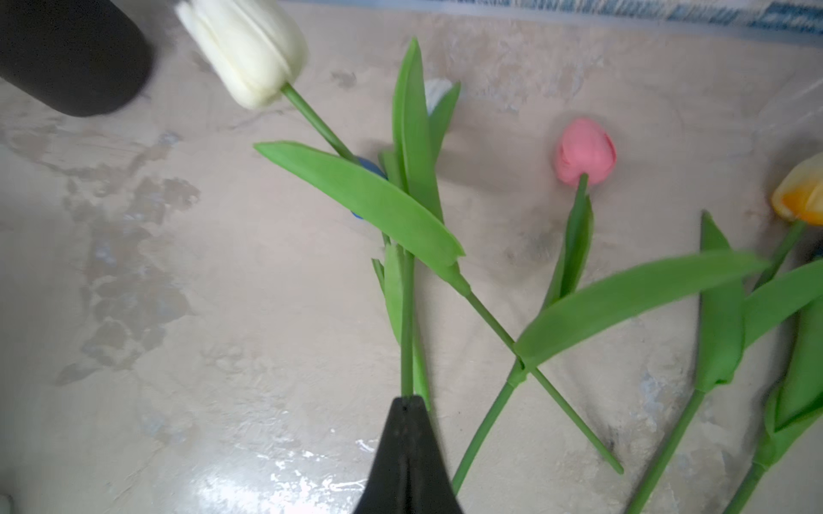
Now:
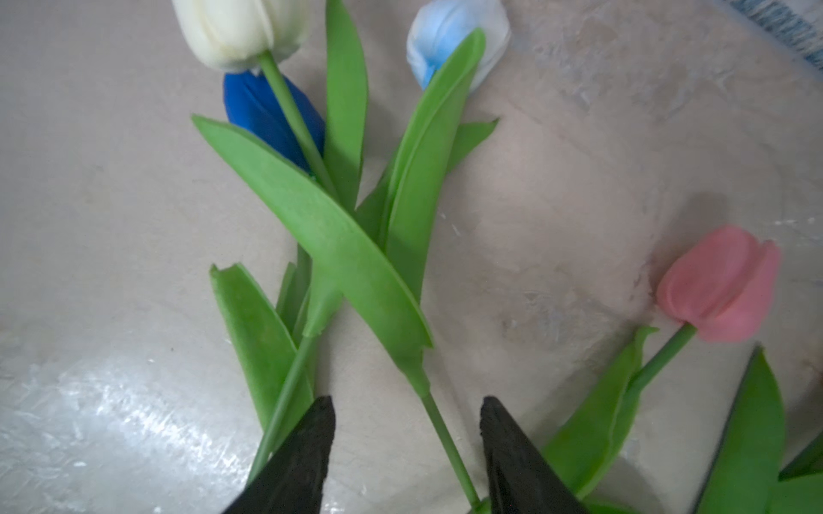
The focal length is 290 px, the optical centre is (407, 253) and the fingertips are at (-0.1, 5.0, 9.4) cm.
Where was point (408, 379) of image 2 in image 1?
[453, 286]
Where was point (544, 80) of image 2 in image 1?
[485, 108]
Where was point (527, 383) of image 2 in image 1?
[538, 288]
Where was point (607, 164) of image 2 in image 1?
[542, 138]
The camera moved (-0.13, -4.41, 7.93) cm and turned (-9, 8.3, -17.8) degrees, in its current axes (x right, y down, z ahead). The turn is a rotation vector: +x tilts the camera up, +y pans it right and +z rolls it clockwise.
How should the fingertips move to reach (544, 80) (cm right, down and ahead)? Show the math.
In image 1: (485, 108)
Lens distortion: small, but non-square pixels can throw off triangulation
Depth ≈ 14.1 cm
Right of the camera ≈ 6.7 cm
Down from the camera ≈ -7.9 cm
From the fingertips = (right, down, depth) − fingertips = (6.7, -7.9, 14.1) − (-0.1, 5.0, 9.4) = (6.8, -12.9, 4.7) cm
Is that point where the fingertips would close? no
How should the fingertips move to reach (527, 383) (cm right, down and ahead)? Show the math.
In image 1: (538, 288)
Lens distortion: small
Corrected for the turn = (538, 288) rotated by (9, -8.3, 17.8) degrees = (480, 272)
Disparity in y = 272 − 383 = -111 px
Pixels from centre = 272 − 253 = 19 px
Depth = (focal length × move down − pixels from centre × move ahead) ÷ disparity = (290 × (-4.41) − 19 × 7.93) ÷ (-111) = (-1278.9 − 150.67) ÷ (-111) = -1429.57 ÷ (-111) = 12.9 cm
Right of the camera ≈ 5.3 cm
Down from the camera ≈ 5.4 cm
From the fingertips = (right, down, depth) − fingertips = (5.3, 5.4, 12.9) − (-0.1, 5.0, 9.4) = (5.4, 0.4, 3.5) cm
Is that point where the fingertips would close? no
